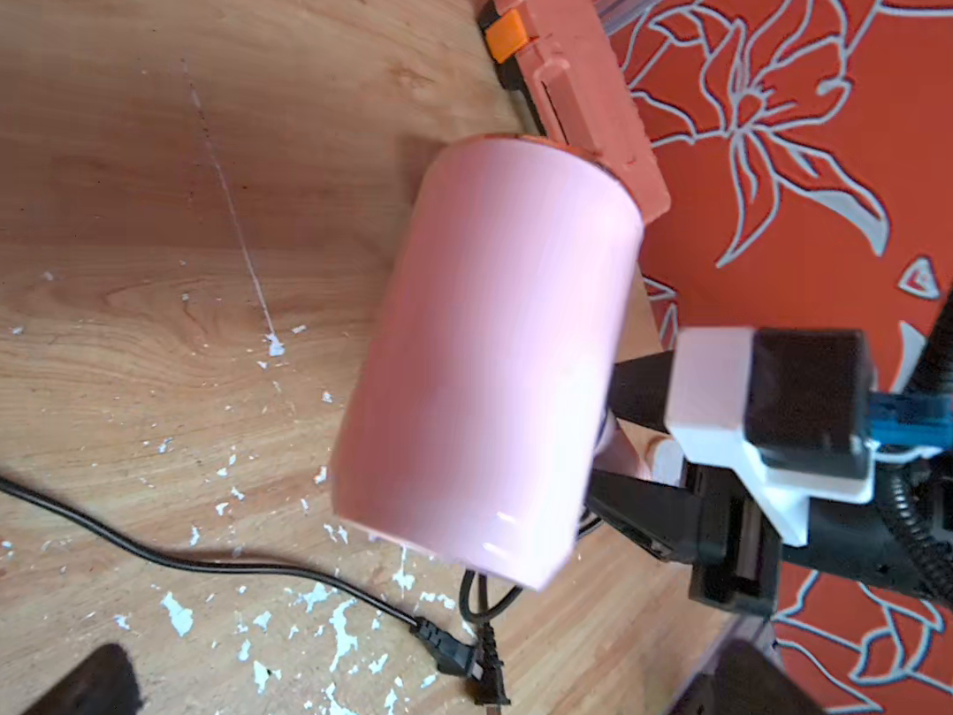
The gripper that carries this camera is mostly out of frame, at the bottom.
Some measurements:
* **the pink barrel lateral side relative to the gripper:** Right
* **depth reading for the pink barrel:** 16cm
